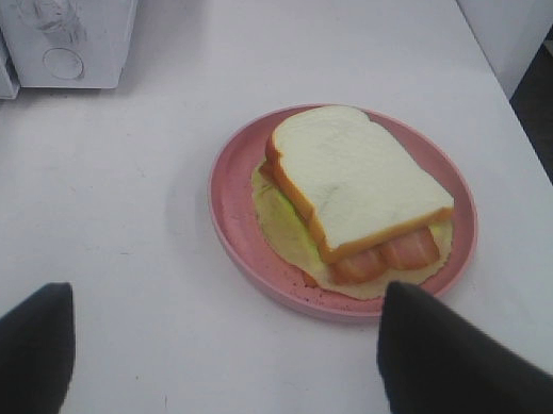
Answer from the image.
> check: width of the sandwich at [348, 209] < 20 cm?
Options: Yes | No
Yes
